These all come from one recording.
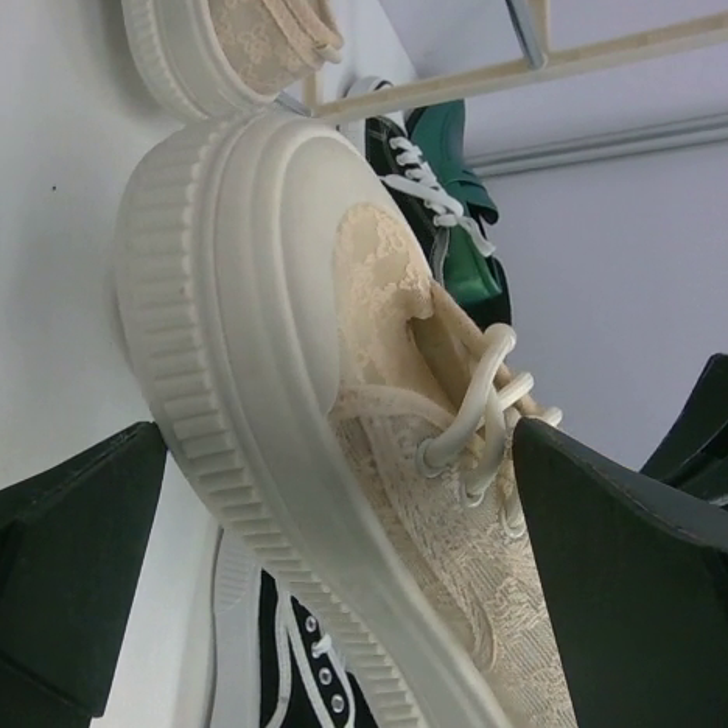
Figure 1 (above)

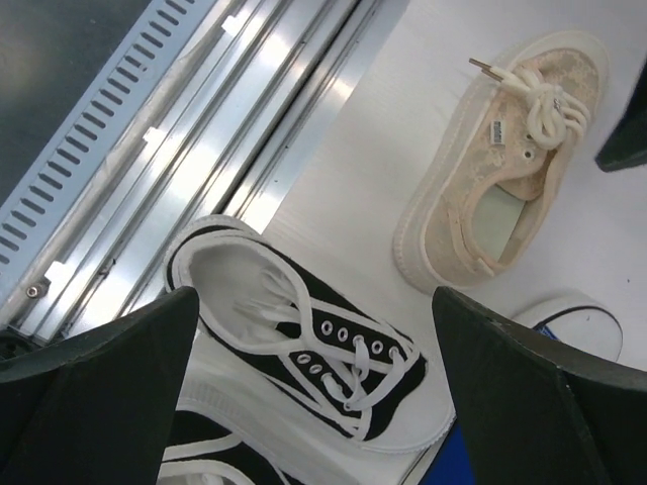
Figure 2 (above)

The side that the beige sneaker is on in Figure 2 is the right.
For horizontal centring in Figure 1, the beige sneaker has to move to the right.
